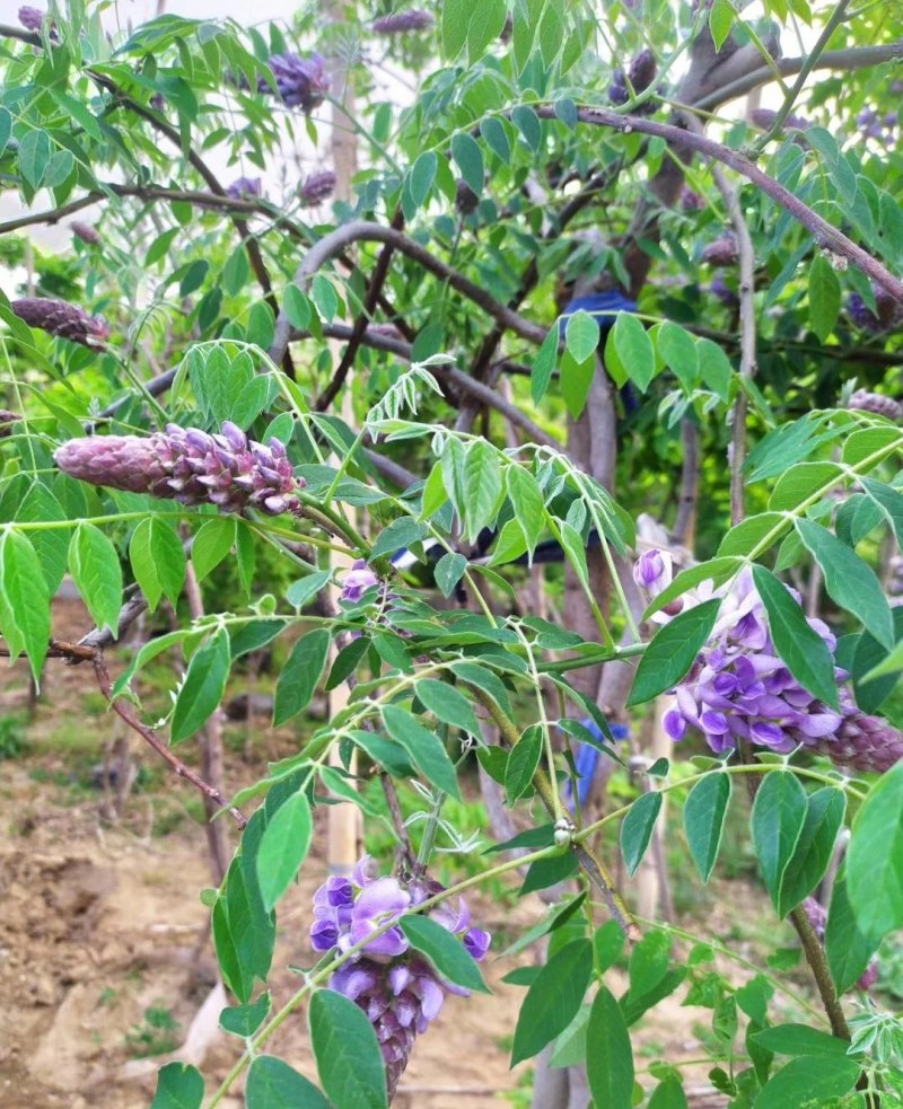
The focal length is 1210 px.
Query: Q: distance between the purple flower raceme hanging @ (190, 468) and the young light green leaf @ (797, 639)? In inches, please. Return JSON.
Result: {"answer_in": 9.0}
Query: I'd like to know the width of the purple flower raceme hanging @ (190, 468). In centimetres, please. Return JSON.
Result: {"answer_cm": 2.8}
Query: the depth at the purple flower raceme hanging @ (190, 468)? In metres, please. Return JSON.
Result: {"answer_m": 0.448}
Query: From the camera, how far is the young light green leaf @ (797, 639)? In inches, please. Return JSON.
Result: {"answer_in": 16.6}
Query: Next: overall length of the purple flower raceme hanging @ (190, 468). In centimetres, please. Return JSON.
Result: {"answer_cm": 9.4}
